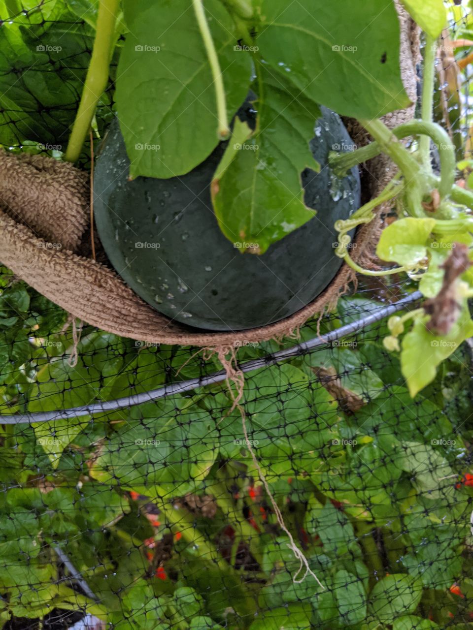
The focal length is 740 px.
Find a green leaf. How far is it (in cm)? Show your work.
Position in the image: (267, 171)
Edges: (244, 252), (287, 91)
Size in the image = √((287 - 244)² + (252 - 91)²) = 167 px
True size ≈ 11.0 cm
Depth = focal length × true size / size in the image = 740 × 11.0 / 167 = 48.7 cm
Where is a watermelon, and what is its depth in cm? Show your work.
Position in the image: (198, 248)
Edges: (99, 235), (334, 240)
Size in the image = √((334 - 99)² + (240 - 235)²) = 235 px
True size ≈ 17.1 cm
Depth = focal length × true size / size in the image = 740 × 17.1 / 235 = 53.8 cm
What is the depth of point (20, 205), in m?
0.576
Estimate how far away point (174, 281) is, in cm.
54.7
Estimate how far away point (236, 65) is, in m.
0.471
